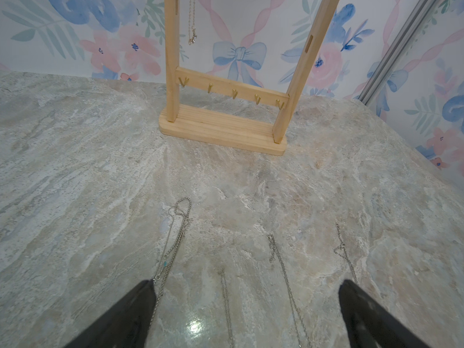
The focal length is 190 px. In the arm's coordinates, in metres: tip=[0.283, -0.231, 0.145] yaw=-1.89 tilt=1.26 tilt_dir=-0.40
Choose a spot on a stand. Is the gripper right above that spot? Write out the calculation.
Stand: at (222, 126)
Where the gripper would land: (215, 335)
Gap right in the image ≈ -0.023 m, after correcting for the viewing angle (in raw pixels, the point is right of the landing spot)
Gap up in the image ≈ 0.309 m
Image right, in the arm's axes = (cos(yaw), sin(yaw)) = (cos(-1.89), sin(-1.89)) = (-0.314, -0.949)
Image up, in the arm's axes = (-sin(yaw), cos(yaw)) = (0.949, -0.314)
Move = gap right × image right + gap up × image up = -0.023 × (-0.314, -0.949) + 0.309 × (0.949, -0.314) = (0.300, -0.075) m
New position = tip + move = (0.283, -0.231) + (0.300, -0.075) = (0.583, -0.306) m
Length of the move = √(0.300² + (-0.075)²) = 0.309 m
Lined up (within 0.02 m)? 0.309 ≥ 0.02, so no
